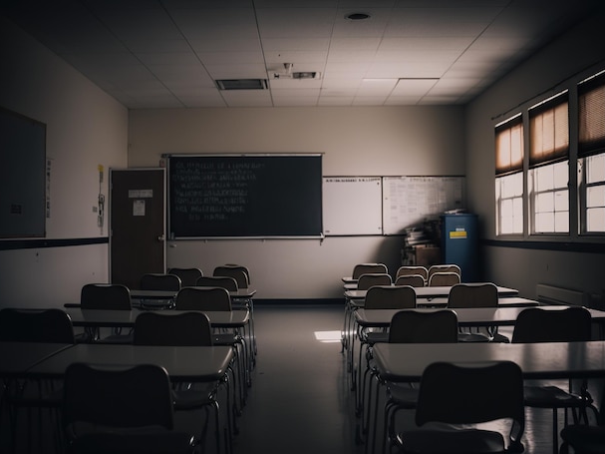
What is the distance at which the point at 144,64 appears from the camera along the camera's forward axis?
6404 millimetres

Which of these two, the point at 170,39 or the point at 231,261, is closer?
the point at 170,39

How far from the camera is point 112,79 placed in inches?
275

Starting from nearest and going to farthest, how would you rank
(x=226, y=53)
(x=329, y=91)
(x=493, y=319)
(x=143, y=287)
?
1. (x=493, y=319)
2. (x=143, y=287)
3. (x=226, y=53)
4. (x=329, y=91)

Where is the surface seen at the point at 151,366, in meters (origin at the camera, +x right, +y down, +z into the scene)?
(-0.49, 0.45, 1.68)

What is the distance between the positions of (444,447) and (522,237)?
5273mm

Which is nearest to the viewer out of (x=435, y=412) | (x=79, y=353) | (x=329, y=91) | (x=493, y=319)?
(x=435, y=412)

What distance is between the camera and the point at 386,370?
6.25ft

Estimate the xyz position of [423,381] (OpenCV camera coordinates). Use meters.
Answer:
(0.39, 0.50, 1.70)

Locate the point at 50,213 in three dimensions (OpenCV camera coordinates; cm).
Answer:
(-287, -16, 596)

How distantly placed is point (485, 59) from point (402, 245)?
322cm

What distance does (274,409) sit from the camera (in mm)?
3429

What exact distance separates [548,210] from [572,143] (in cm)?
99

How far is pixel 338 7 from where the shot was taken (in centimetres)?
479

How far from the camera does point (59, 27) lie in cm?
522

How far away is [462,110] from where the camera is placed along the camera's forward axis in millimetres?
8573

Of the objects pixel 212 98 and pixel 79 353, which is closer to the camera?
pixel 79 353

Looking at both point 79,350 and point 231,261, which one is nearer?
point 79,350

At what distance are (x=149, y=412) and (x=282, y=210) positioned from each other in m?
6.80

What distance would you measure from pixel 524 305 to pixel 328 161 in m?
5.03

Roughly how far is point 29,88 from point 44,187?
1.06 meters

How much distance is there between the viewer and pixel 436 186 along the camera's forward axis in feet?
27.9

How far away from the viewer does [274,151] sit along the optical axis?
8.51 m
